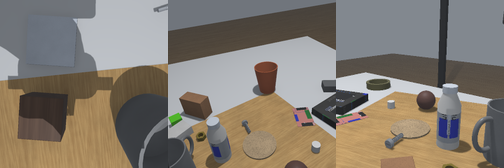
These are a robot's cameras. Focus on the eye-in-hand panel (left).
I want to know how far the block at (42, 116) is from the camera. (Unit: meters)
Approximately 0.19 meters
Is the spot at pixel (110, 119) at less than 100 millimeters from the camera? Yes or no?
No
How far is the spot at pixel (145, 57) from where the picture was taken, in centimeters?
Approximately 23 centimeters
